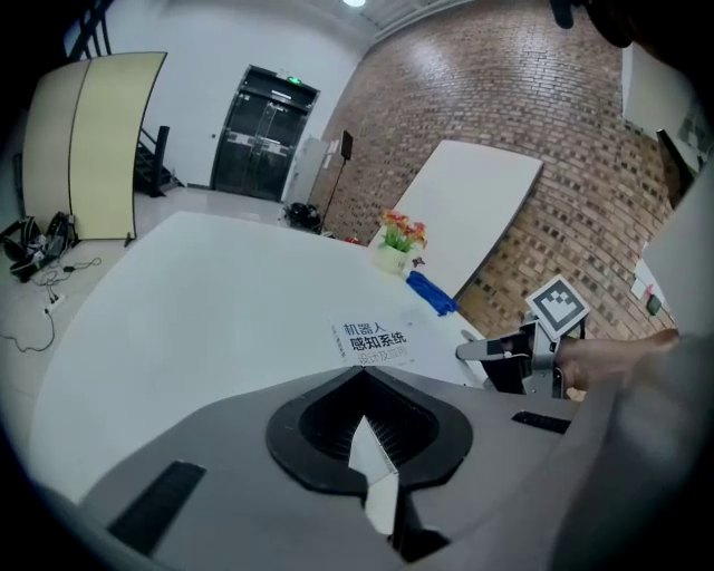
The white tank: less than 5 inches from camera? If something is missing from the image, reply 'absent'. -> absent
